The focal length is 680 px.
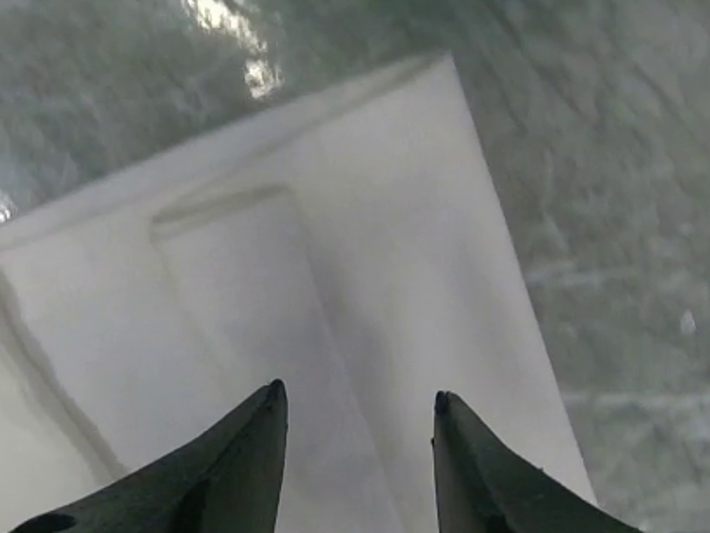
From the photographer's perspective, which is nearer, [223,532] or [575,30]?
[223,532]

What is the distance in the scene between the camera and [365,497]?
0.225 meters

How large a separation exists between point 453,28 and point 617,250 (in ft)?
0.295

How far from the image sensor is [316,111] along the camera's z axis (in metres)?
0.190

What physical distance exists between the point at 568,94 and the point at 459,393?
3.91 inches

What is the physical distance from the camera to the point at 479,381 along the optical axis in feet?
0.729

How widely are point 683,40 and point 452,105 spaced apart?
0.078m

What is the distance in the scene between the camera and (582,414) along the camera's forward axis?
0.237 meters

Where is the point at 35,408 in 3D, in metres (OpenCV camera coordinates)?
(-0.090, 0.041, 0.193)

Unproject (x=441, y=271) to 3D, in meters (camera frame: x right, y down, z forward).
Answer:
(0.027, 0.002, 0.209)

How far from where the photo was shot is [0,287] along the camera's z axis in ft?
0.601

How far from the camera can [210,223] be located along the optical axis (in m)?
0.191

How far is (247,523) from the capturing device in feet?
0.350

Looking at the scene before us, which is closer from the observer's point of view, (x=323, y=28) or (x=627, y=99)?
(x=323, y=28)

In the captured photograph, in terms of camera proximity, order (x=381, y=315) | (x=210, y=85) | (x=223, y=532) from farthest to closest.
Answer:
1. (x=381, y=315)
2. (x=210, y=85)
3. (x=223, y=532)

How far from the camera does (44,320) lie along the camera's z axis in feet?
0.616

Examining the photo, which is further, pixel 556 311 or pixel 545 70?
pixel 556 311

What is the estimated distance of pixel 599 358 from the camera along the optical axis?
9.16 inches

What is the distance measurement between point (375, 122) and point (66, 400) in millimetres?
118

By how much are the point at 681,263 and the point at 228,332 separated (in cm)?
15.4

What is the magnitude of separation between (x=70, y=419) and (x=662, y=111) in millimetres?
203

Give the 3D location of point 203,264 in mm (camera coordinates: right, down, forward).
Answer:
(-42, 0, 193)

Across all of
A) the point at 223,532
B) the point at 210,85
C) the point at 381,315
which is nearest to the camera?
the point at 223,532
